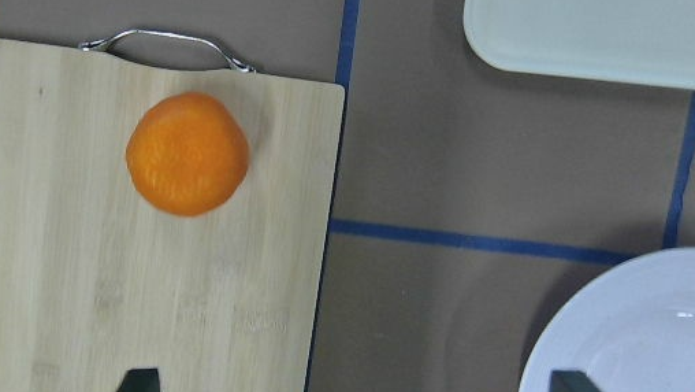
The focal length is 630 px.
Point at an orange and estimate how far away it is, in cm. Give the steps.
Position in the image: (188, 152)
Edges: (144, 198), (229, 113)
Span in the image = sqrt((229 - 144)**2 + (198 - 113)**2) = 120 px
Actual span ~ 7.0 cm
Depth = focal length * actual span / span in the image = 630 * 7.0 / 120 = 36.8 cm
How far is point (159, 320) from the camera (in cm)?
43.7
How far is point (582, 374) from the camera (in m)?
0.143
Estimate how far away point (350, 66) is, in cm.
42.7
